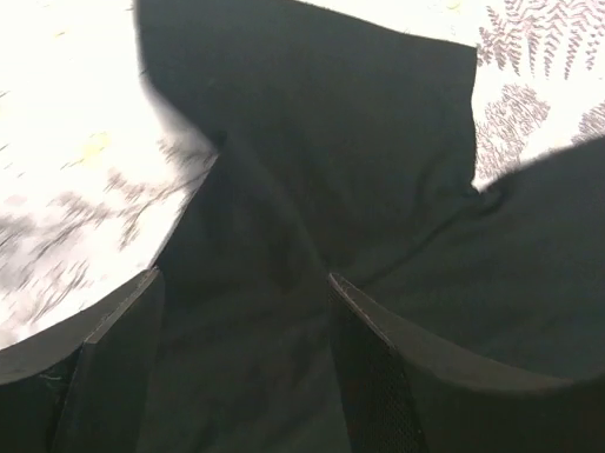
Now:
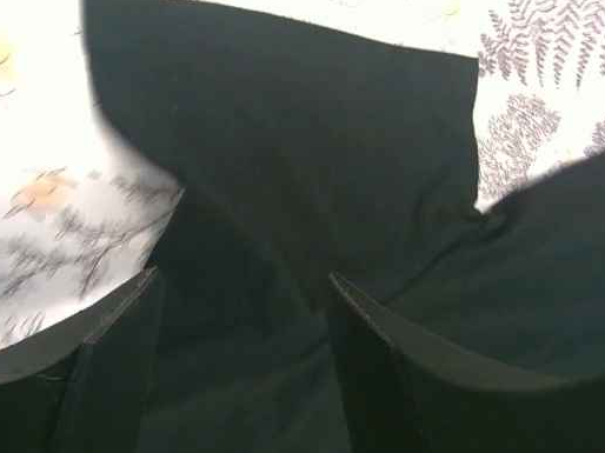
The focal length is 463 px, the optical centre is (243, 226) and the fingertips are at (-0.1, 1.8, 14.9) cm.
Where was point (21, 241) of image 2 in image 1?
[72, 194]
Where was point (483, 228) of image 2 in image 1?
[479, 205]
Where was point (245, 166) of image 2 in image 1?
[271, 135]
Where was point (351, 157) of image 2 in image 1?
[363, 133]
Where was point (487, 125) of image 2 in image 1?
[484, 110]
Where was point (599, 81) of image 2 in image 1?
[585, 75]
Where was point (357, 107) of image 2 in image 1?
[369, 88]
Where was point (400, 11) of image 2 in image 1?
[408, 2]
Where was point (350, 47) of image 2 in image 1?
[363, 33]
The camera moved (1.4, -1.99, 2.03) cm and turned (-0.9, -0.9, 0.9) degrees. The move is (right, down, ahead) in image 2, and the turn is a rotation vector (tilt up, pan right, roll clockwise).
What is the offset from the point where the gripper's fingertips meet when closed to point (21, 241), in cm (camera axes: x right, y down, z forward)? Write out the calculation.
Match in image 1: (72, 194)
Lens distortion: small
Corrected for the turn = (72, 194) rotated by (0.9, 0.9, -0.9) degrees = (79, 190)
Parallax in x = 79 - 21 = 58 px
Pixels from centre = 79 - 243 = -164 px
Depth = (focal length × move right - pixels from centre × move ahead) / parallax = (463 × 1.4 - (-164) × 2.03) / 58 = (648.2 - (-332.92)) / 58 = 981.12 / 58 = 16.9 cm
Right of the camera = (x - centre x) × depth / focal length = (21 - 243) × 16.9 / 463 = -8.1 cm
Down from the camera = (y - centre y) × depth / focal length = (241 - 226) × 16.9 / 463 = 0.5 cm
From the fingertips = (right, down, depth) - fingertips = (-8.1, 0.5, 16.9) - (-0.1, 1.8, 14.9) = (-8.0, -1.3, 2.0) cm
If I closed now, would that point be between the fingertips? no
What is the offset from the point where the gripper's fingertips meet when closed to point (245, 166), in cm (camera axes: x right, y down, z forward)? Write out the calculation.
Match in image 1: (271, 135)
Lens distortion: small
Corrected for the turn = (271, 135) rotated by (0.9, 0.9, -0.9) degrees = (277, 127)
Parallax in y = 127 - 166 = -39 px
Pixels from centre = 127 - 226 = -99 px
Depth = (focal length × move down - pixels from centre × move ahead) / parallax = (463 × (-1.99) - (-99) × 2.03) / (-39) = (-921.37 - (-200.97)) / (-39) = -720.4 / (-39) = 18.5 cm
Right of the camera = (x - centre x) × depth / focal length = (245 - 243) × 18.5 / 463 = 0.1 cm
Down from the camera = (y - centre y) × depth / focal length = (166 - 226) × 18.5 / 463 = -2.4 cm
From the fingertips = (right, down, depth) - fingertips = (0.1, -2.4, 18.5) - (-0.1, 1.8, 14.9) = (0.2, -4.2, 3.6) cm
If I closed now, would that point be between the fingertips? no
